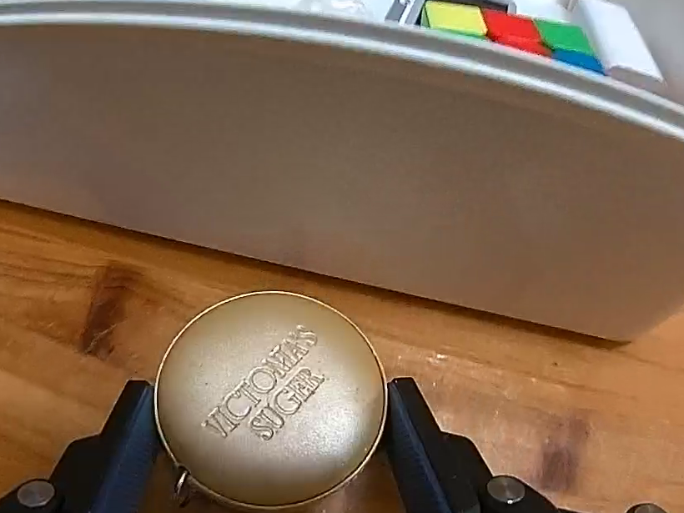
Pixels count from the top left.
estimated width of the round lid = 5.0 cm
